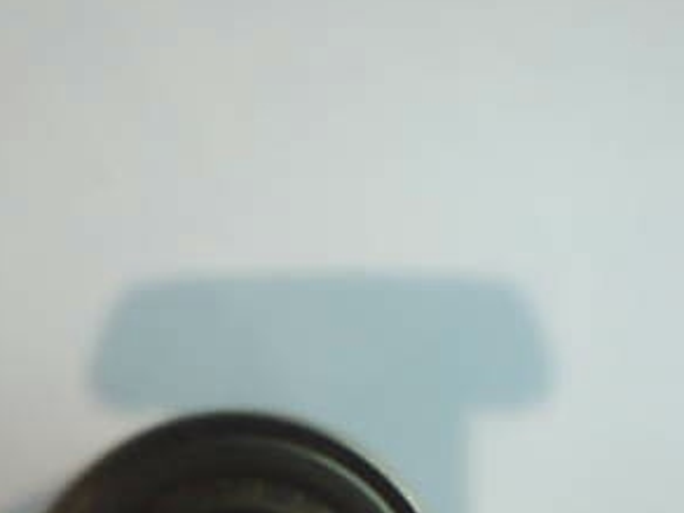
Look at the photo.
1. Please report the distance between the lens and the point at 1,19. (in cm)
Roughly 23.1 centimeters.
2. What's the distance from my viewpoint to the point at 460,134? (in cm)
Somewhere near 21.6 centimeters.
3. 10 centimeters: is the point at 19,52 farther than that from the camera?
yes
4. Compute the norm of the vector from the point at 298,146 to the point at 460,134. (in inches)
It's about 1.3 inches.
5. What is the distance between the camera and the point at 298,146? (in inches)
Depth: 8.5 inches.
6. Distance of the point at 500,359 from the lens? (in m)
Close to 0.201 meters.
